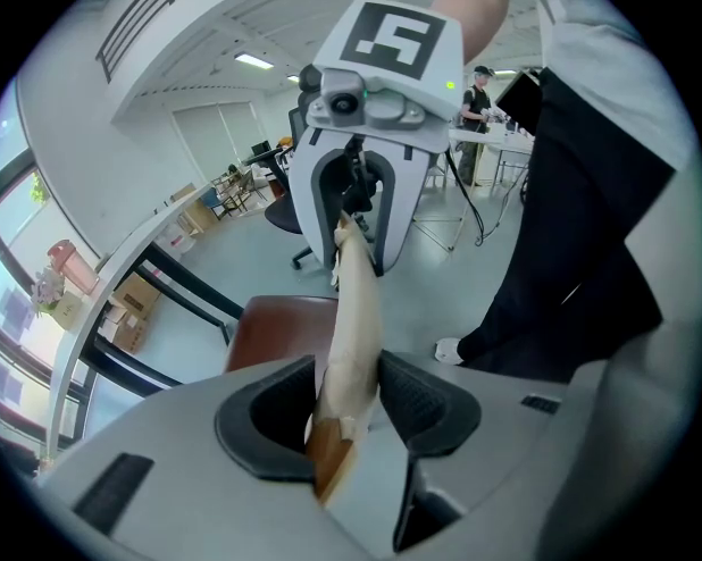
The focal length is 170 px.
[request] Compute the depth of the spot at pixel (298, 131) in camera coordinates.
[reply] 1.16 m
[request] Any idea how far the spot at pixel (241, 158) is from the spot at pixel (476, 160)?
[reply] 5.33 m
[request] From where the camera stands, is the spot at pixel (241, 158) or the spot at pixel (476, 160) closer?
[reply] the spot at pixel (476, 160)
